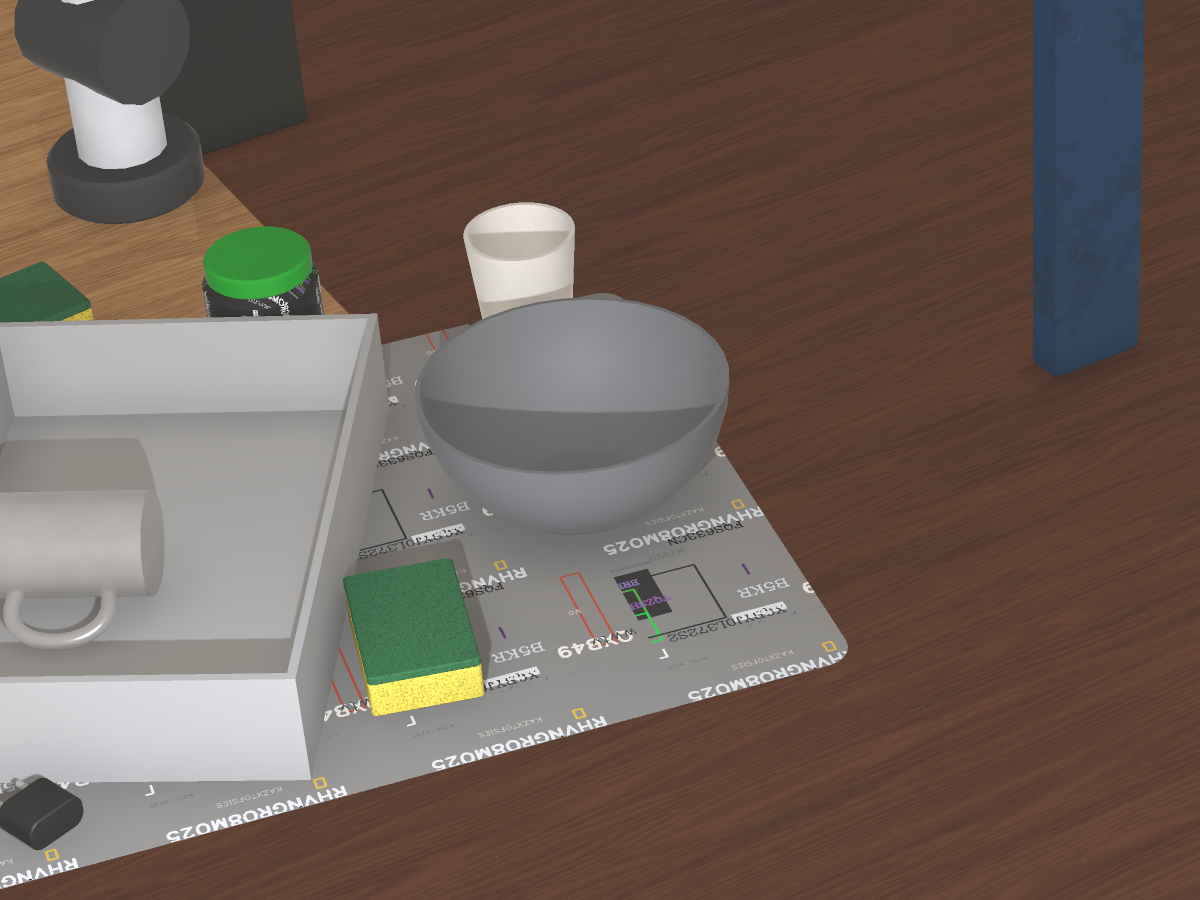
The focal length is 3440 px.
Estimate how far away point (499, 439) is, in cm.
222.6
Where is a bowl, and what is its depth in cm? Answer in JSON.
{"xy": [574, 411], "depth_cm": 224.6}
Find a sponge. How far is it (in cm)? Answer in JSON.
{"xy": [413, 637], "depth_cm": 204.2}
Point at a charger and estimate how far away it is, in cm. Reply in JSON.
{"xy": [40, 813], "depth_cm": 194.9}
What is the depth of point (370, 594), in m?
2.079
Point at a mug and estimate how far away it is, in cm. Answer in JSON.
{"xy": [78, 554], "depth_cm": 209.4}
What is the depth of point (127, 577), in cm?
209.7
